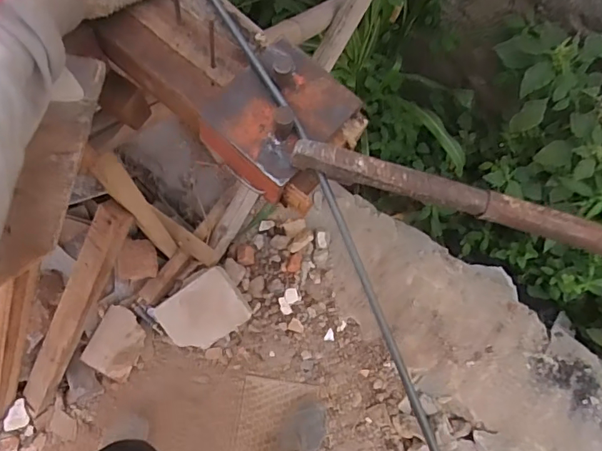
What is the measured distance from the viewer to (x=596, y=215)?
53.42 inches

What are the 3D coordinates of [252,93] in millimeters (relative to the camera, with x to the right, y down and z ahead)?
(-39, -105, 384)

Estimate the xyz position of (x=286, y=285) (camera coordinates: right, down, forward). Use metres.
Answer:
(-0.040, 0.159, 1.298)

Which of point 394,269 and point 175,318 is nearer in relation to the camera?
point 175,318

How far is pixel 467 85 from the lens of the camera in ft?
5.413

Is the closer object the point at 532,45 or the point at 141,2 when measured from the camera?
the point at 141,2

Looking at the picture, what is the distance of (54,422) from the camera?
1156 mm

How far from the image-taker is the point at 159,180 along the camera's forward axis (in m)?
1.412

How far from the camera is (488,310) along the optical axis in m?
1.349

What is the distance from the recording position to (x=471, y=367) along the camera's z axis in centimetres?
132.5

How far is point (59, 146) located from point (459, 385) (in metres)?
1.221

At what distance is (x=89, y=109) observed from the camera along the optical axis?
373 millimetres

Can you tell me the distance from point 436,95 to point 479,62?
0.181 metres

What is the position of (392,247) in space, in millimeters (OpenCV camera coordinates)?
(252, 61, 1366)

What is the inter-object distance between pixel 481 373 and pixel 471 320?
139mm

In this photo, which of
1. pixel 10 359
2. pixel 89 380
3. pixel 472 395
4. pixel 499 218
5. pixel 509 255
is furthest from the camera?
pixel 509 255

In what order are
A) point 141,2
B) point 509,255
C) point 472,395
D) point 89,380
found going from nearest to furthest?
point 141,2 < point 89,380 < point 472,395 < point 509,255

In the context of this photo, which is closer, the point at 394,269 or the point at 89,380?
the point at 89,380

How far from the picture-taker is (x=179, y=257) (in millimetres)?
1247

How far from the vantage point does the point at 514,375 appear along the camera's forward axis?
52.28 inches

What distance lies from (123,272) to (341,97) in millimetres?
960

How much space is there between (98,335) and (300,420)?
556mm

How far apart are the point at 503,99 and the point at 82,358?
1427 millimetres
